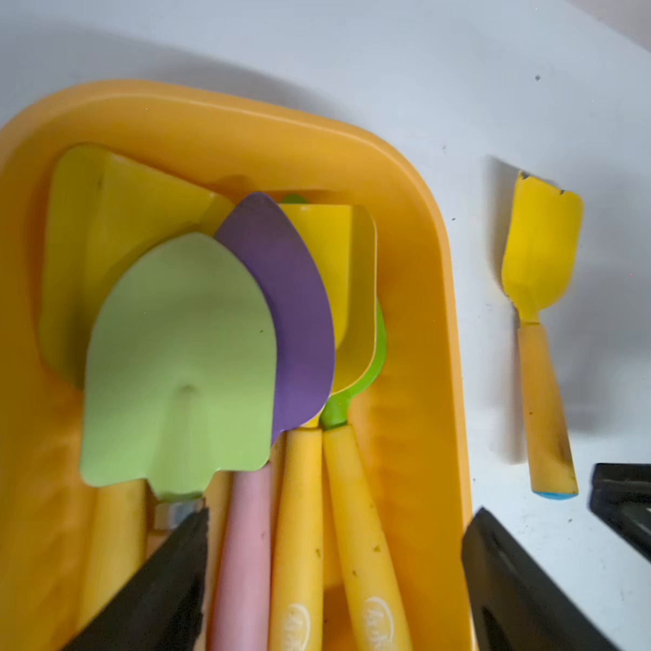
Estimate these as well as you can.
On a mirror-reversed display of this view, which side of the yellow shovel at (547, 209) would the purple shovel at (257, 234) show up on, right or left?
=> right
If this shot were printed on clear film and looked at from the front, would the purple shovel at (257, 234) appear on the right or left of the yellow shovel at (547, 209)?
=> left
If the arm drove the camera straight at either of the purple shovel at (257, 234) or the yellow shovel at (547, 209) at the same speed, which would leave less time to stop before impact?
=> the purple shovel
